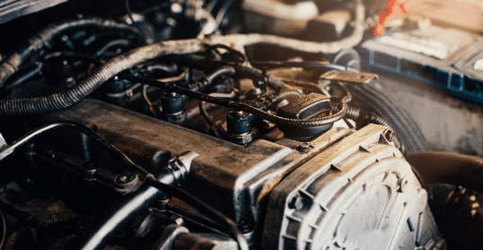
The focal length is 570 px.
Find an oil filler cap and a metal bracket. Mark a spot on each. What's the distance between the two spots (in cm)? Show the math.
Oil filler cap: pixel (305, 112), depth ≈ 67.4 cm
Metal bracket: pixel (348, 76), depth ≈ 82.3 cm
Difference across the image ≈ 9.6 cm
Depth difference = 82.3 − 67.4 = 14.9 cm
Distance = √(difference across the image² + depth difference²) = √(9.6² + 14.9²) = 17.7 cm
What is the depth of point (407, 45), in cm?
99.3
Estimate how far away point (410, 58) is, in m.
0.959
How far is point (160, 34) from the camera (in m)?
1.113
